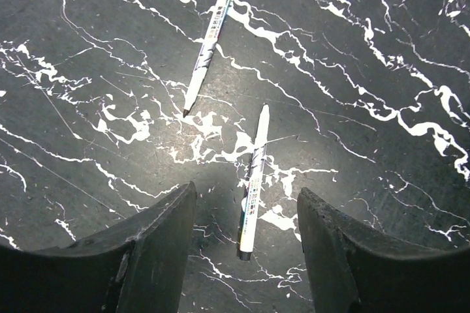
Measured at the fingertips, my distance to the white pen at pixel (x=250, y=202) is 85 millimetres.
